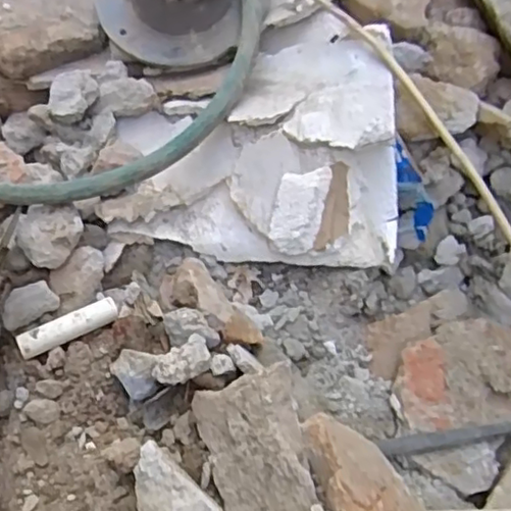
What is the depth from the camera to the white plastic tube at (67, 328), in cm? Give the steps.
Opposite edges: (19, 351), (118, 305)
Physical size across the view ~ 9.8 cm
Apparent size = sqrt((118 - 19)**2 + (351 - 305)**2) = 109 px
Focal length ~ 640 px
Depth = focal length * physical size / apparent size = 640 * 9.8 / 109 = 57.5 cm
